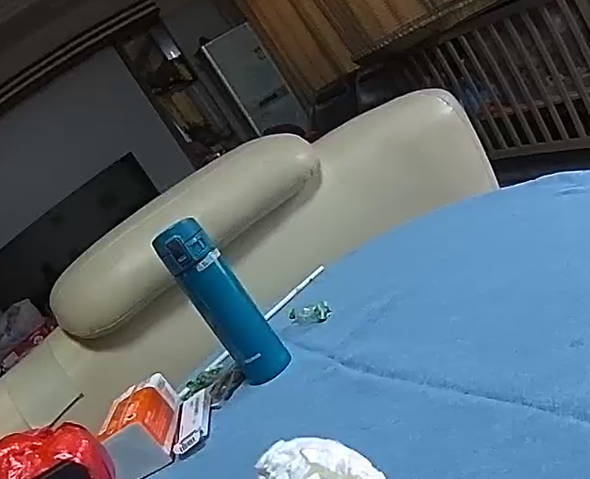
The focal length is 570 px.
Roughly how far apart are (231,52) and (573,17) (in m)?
3.433

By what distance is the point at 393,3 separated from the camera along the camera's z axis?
336.7 cm

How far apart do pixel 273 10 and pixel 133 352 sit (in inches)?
160.01

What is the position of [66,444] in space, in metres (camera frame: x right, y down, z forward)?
(-0.091, 0.076, 0.198)

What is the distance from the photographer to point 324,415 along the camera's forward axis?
21.46 inches

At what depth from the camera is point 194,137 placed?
501.6cm

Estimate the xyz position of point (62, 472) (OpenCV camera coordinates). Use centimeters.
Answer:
(-8.5, 7.9, 17.8)

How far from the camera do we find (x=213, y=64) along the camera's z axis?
186.39 inches

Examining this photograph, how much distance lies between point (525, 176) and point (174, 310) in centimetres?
203.1

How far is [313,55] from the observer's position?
14.277 ft

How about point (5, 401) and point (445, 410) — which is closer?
point (445, 410)

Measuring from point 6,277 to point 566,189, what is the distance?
4.416 metres

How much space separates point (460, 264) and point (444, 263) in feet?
0.104

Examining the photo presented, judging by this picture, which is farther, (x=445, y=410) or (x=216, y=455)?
(x=216, y=455)

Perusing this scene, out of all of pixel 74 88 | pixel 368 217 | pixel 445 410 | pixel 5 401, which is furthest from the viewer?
pixel 74 88

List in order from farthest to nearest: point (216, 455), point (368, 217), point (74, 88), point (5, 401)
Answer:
1. point (74, 88)
2. point (368, 217)
3. point (5, 401)
4. point (216, 455)

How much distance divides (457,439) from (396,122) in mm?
802

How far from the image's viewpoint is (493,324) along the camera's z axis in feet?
1.703

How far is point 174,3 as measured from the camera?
489.5cm

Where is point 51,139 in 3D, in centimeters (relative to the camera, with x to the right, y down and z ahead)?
(-204.1, -92.5, 446.5)

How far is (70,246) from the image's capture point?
173.65 inches

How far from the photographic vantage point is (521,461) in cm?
34.2

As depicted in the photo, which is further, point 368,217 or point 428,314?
point 368,217
